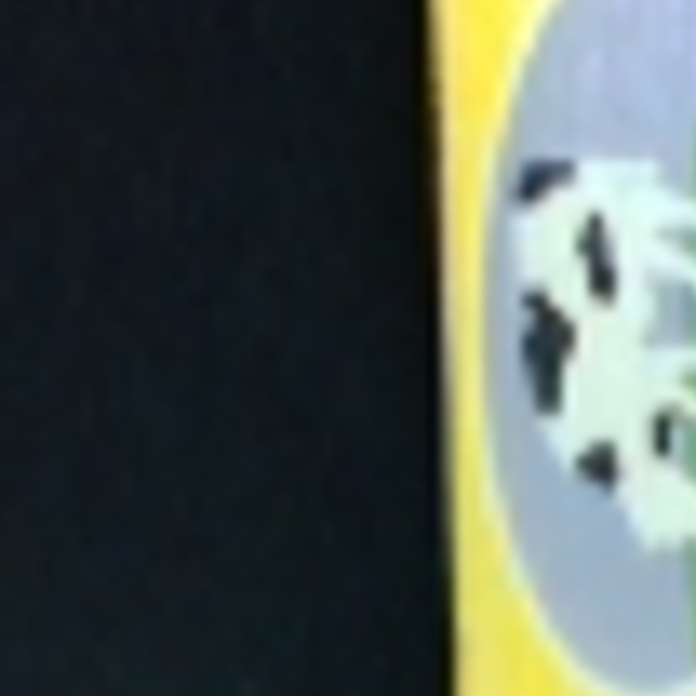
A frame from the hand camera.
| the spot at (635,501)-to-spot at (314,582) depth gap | 3 cm |
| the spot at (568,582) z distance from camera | 11 cm |
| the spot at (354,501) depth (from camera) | 13 cm |
